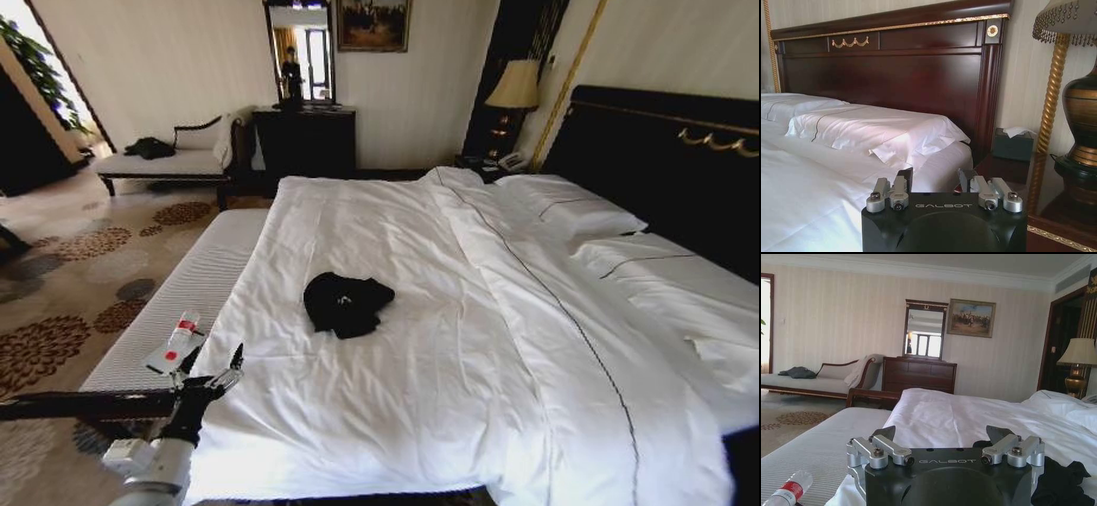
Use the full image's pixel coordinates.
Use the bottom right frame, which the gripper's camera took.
> What distance separates the black cloth at (x=1061, y=485) from the camera?
(1) 0.49 m (2) 0.34 m
1
> Could you estimate how far the surface at (x=781, y=373) is from the camera?
(1) 1.86 m (2) 3.36 m
2
> camera to the surface at (x=1038, y=262) distance pls
(1) 1.80 m (2) 1.04 m (3) 3.09 m
3
> Is the surface at (x=878, y=339) farther from the camera than the surface at (x=808, y=464), or is it the other way around?
(1) the surface at (x=878, y=339) (2) the surface at (x=808, y=464)
1
> how far is it the black cloth at (x=1061, y=485) to the surface at (x=837, y=291)
(1) 6.13 m (2) 4.09 m (3) 2.73 m (4) 1.82 m
2
> Checking: how far is the surface at (x=837, y=291) from my camera right now?
(1) 2.28 m (2) 5.66 m (3) 3.59 m (4) 1.45 m
3
> Relative to the camera, is the surface at (x=809, y=311) farther off than the surface at (x=1077, y=343)?
(1) No (2) Yes
2
